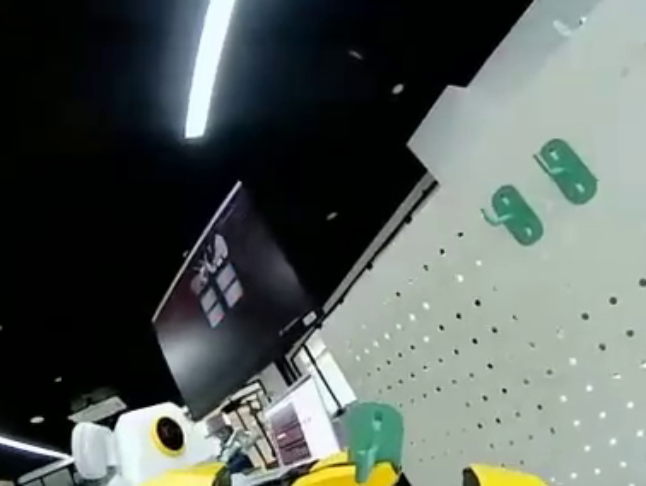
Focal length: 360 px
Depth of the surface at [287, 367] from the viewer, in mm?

about 874mm

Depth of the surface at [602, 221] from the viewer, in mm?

about 176mm

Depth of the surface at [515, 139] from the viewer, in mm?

about 216mm

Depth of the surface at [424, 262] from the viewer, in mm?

about 312mm

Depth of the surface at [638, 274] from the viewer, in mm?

about 159mm

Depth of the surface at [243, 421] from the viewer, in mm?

about 4594mm

